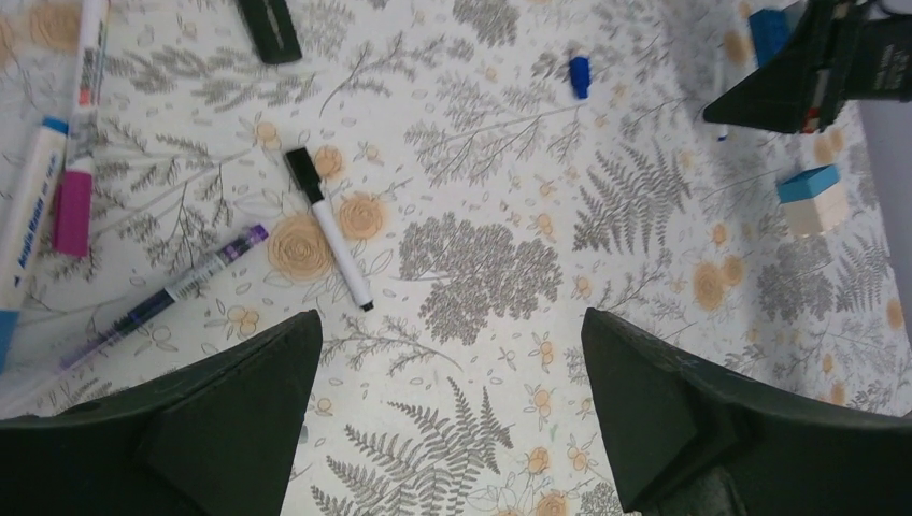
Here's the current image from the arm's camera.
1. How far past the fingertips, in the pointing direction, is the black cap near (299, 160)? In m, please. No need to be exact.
Still 0.14 m.
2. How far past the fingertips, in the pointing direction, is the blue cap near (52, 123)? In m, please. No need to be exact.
Still 0.11 m.
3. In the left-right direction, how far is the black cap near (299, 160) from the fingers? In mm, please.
Probably 90 mm left.
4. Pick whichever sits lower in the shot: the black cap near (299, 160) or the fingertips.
In the shot, the fingertips appear lower than the black cap near (299, 160).
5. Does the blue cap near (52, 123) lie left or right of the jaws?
Easy: left.
